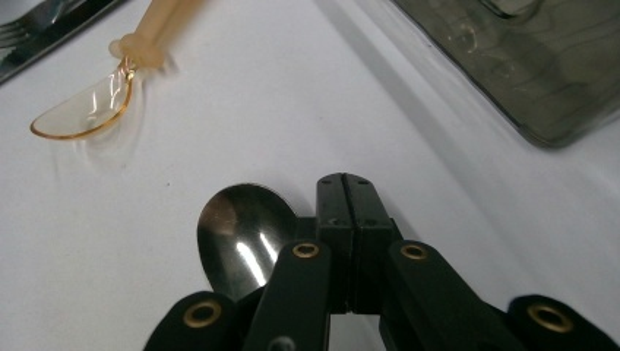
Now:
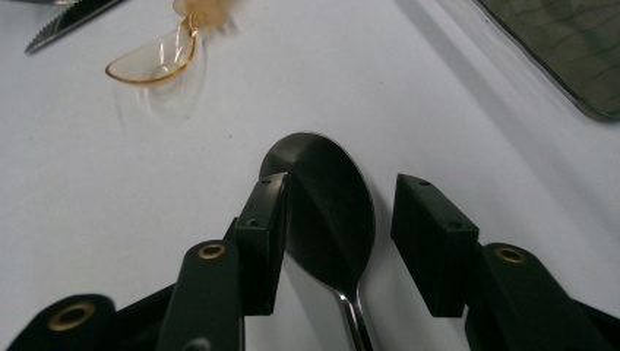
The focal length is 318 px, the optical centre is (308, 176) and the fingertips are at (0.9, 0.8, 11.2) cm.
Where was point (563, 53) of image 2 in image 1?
[503, 79]
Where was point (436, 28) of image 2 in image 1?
[378, 56]
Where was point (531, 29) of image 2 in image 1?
[471, 55]
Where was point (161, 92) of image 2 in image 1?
[99, 141]
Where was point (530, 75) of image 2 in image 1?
[473, 101]
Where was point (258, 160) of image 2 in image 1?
[195, 210]
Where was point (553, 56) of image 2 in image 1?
[493, 82]
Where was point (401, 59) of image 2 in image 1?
[342, 91]
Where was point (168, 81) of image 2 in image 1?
[104, 130]
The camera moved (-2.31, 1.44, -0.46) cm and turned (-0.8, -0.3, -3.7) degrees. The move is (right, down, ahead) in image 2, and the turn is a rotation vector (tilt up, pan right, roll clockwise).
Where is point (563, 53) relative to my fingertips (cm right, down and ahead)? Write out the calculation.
In image 1: (503, 79)
Lens distortion: small
Without the rotation = (503, 79) rotated by (0.8, 0.3, 3.7) degrees = (512, 87)
Disparity in x = 512 - 563 = -51 px
Pixels from centre = 512 - 308 = 204 px
Depth = (focal length · move right - pixels from centre · move ahead) / disparity = (318 · (-2.31) - 204 · (-0.46)) / (-51) = (-734.58 - (-93.84)) / (-51) = -640.74 / (-51) = 12.6 cm
Right of the camera = (x - centre x) · depth / focal length = (563 - 308) · 12.6 / 318 = 10.1 cm
Down from the camera = (y - centre y) · depth / focal length = (53 - 176) · 12.6 / 318 = -4.9 cm
From the fingertips = (right, down, depth) - fingertips = (10.1, -4.9, 12.6) - (0.9, 0.8, 11.2) = (9.2, -5.7, 1.4) cm
Would closing now pinch that exact spot? no
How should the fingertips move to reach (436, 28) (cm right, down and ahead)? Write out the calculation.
In image 1: (378, 56)
Lens distortion: small
Without the rotation = (378, 56) rotated by (0.8, 0.3, 3.7) degrees = (388, 56)
Disparity in x = 388 - 436 = -48 px
Pixels from centre = 388 - 308 = 80 px
Depth = (focal length · move right - pixels from centre · move ahead) / disparity = (318 · (-2.31) - 80 · (-0.46)) / (-48) = (-734.58 - (-36.8)) / (-48) = -697.78 / (-48) = 14.5 cm
Right of the camera = (x - centre x) · depth / focal length = (436 - 308) · 14.5 / 318 = 5.8 cm
Down from the camera = (y - centre y) · depth / focal length = (28 - 176) · 14.5 / 318 = -6.7 cm
From the fingertips = (right, down, depth) - fingertips = (5.8, -6.7, 14.5) - (0.9, 0.8, 11.2) = (4.9, -7.5, 3.3) cm
Would closing now pinch that exact spot? no
